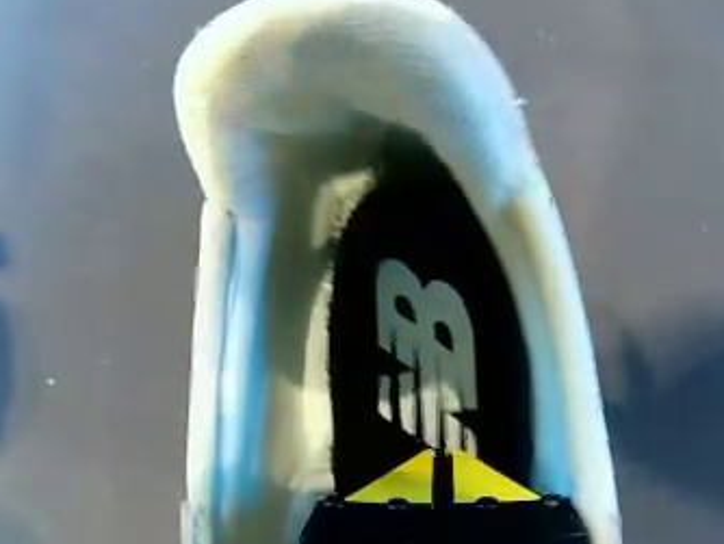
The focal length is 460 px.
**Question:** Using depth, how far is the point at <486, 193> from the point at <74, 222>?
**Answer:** 21.5 centimeters.

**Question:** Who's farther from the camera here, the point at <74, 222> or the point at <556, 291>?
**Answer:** The point at <74, 222>.

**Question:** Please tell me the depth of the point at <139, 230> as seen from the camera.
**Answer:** 19.0 centimeters.

